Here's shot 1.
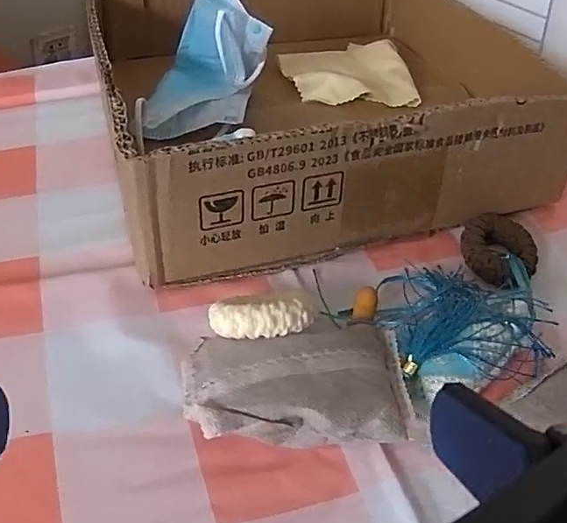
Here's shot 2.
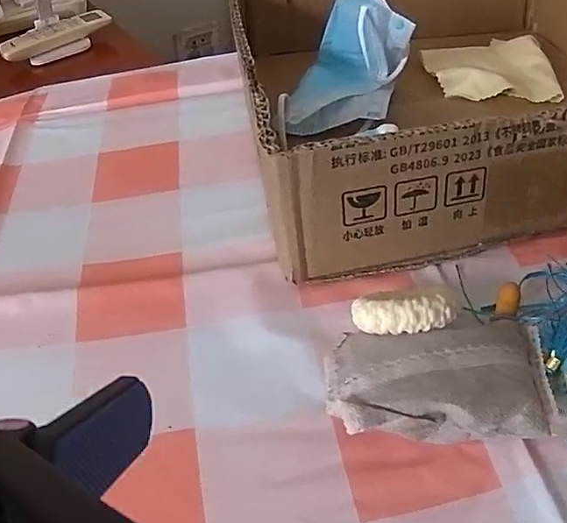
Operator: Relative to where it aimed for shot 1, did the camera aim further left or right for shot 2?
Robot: left
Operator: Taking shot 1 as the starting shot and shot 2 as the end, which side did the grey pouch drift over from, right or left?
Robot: left
